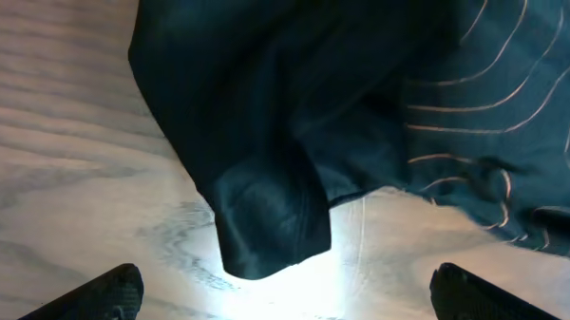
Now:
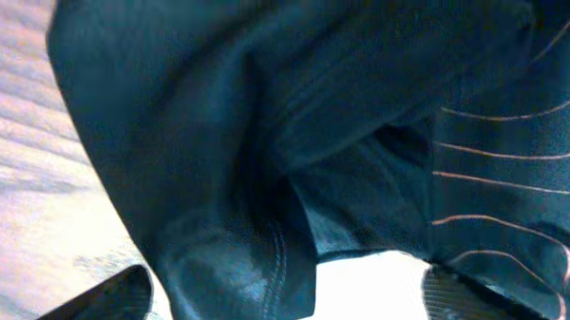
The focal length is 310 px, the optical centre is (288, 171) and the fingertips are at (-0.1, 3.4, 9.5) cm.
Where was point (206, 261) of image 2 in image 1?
[253, 201]
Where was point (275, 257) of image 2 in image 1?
[301, 197]
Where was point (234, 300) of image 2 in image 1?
[273, 235]
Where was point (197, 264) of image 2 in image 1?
[245, 204]
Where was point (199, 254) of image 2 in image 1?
[248, 194]
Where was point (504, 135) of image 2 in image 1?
[451, 94]
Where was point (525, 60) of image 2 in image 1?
[451, 45]
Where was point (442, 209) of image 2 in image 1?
[414, 152]
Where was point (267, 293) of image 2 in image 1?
[296, 228]
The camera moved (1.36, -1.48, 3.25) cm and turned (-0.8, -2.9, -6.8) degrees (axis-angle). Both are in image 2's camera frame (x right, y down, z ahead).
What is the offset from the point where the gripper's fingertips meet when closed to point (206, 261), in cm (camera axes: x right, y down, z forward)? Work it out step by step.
In image 1: (253, 201)
Lens distortion: small
With the camera's turn undone = (253, 201) rotated by (0.8, 2.9, 6.8) degrees = (266, 193)
Parallax in y = 193 - 261 = -68 px
Pixels from centre = 193 - 171 = 22 px
Depth = (focal length × move down - pixels from centre × move ahead) / parallax = (310 × (-1.48) - 22 × 3.25) / (-68) = (-458.8 - 71.5) / (-68) = -530.3 / (-68) = 7.8 cm
Right of the camera = (x - centre x) × depth / focal length = (206 - 288) × 7.8 / 310 = -2.1 cm
Down from the camera = (y - centre y) × depth / focal length = (261 - 171) × 7.8 / 310 = 2.3 cm
From the fingertips = (right, down, depth) - fingertips = (-2.1, 2.3, 7.8) - (-0.1, 3.4, 9.5) = (-2.0, -1.1, -1.7) cm
Between the fingers? maybe
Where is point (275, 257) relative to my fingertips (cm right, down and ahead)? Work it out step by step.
In image 1: (301, 197)
Lens distortion: small
With the camera's turn undone = (301, 197) rotated by (0.8, 2.9, 6.8) degrees = (314, 195)
Parallax in y = 195 - 257 = -62 px
Pixels from centre = 195 - 171 = 24 px
Depth = (focal length × move down - pixels from centre × move ahead) / parallax = (310 × (-1.48) - 24 × 3.25) / (-62) = (-458.8 - 78) / (-62) = -536.8 / (-62) = 8.7 cm
Right of the camera = (x - centre x) × depth / focal length = (275 - 288) × 8.7 / 310 = -0.4 cm
Down from the camera = (y - centre y) × depth / focal length = (257 - 171) × 8.7 / 310 = 2.4 cm
From the fingertips = (right, down, depth) - fingertips = (-0.4, 2.4, 8.7) - (-0.1, 3.4, 9.5) = (-0.3, -1.0, -0.8) cm
Between the fingers? maybe
